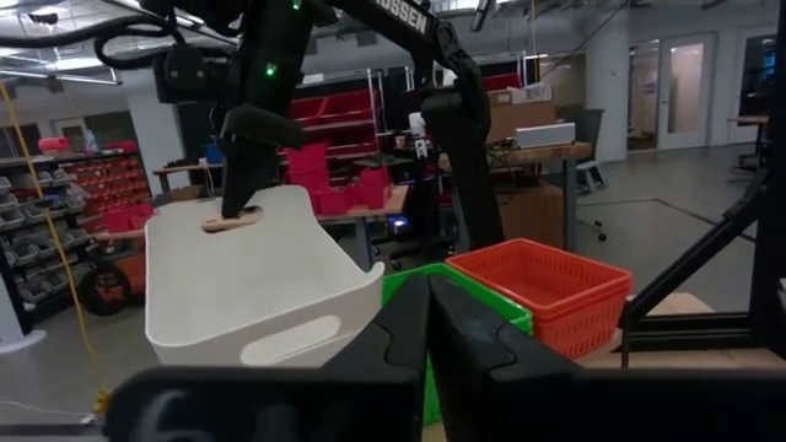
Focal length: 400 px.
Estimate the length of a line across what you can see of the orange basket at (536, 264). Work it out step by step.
Actual size ≈ 15.2 cm
Edges: (458, 269), (616, 320)
Apparent size = √((616 − 458)² + (320 − 269)²) = 166 px
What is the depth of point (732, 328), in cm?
60.2
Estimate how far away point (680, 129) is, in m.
5.187
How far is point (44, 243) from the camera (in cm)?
325.6
